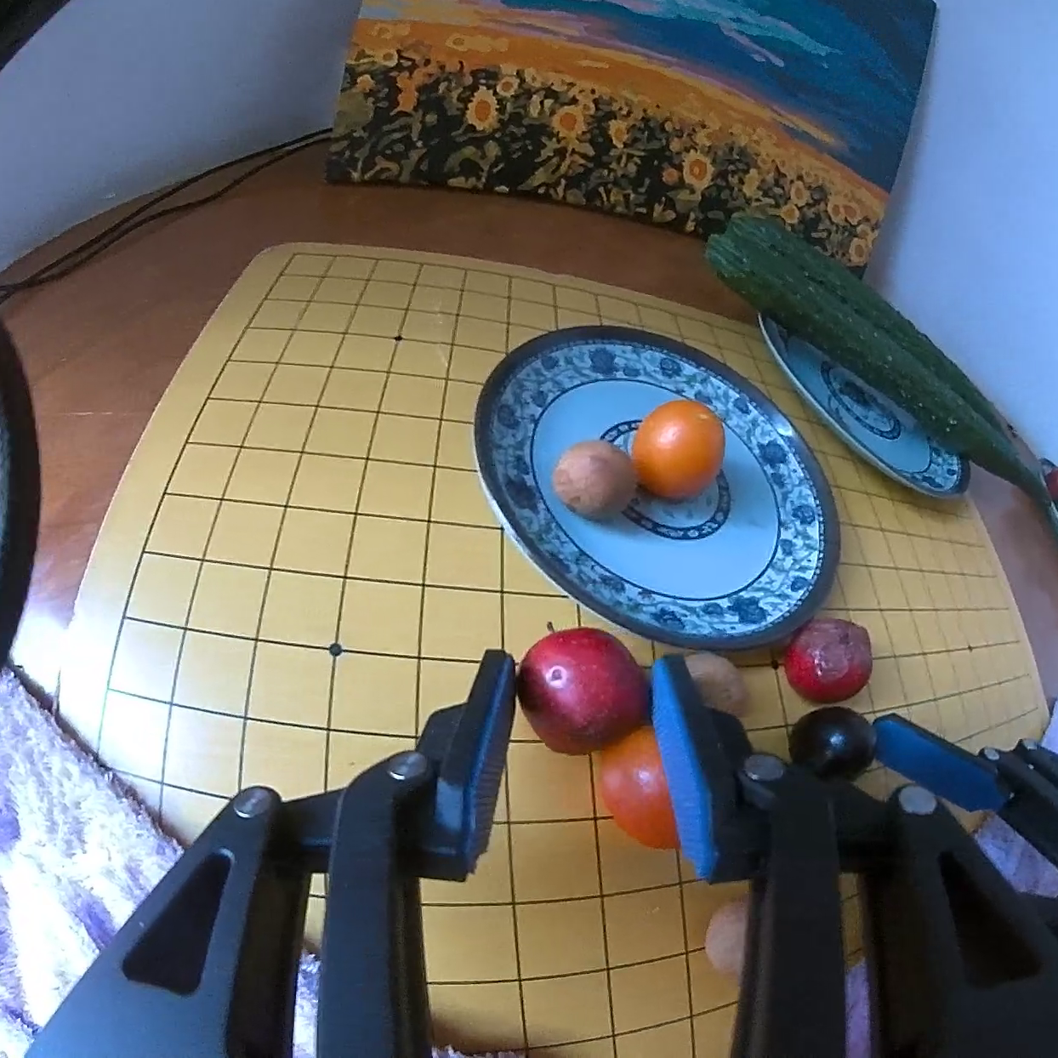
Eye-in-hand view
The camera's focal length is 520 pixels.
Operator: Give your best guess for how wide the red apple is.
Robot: approx. 2.8 cm
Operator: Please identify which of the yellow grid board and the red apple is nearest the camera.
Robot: the red apple
